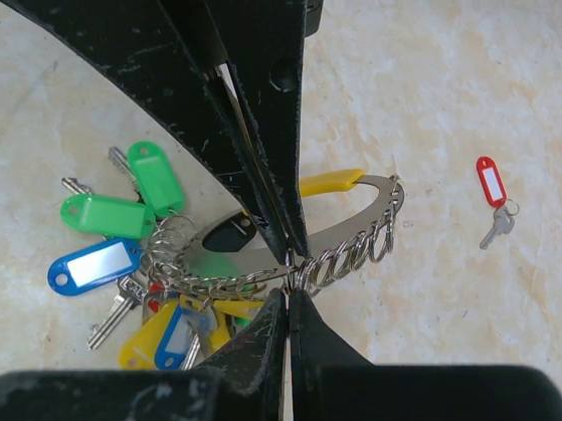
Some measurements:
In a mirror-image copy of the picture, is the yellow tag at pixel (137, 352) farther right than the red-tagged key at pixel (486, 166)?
yes
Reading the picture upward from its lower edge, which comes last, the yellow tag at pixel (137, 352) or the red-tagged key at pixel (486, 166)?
the red-tagged key
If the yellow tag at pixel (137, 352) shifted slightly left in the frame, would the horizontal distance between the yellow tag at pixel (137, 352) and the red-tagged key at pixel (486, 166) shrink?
no
